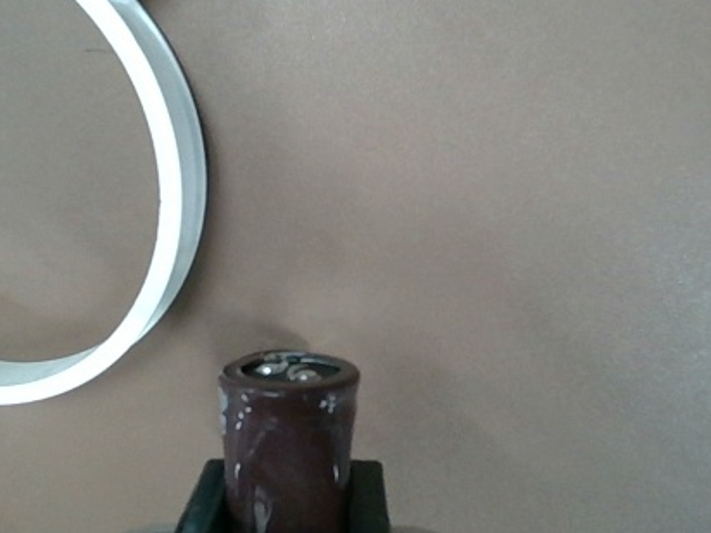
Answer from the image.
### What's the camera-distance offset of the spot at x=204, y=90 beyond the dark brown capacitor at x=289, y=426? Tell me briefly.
Close to 0.090 meters.

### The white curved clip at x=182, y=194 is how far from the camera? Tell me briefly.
Somewhere near 0.207 meters.

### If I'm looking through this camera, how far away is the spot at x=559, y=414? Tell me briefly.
Roughly 0.236 meters from the viewpoint.

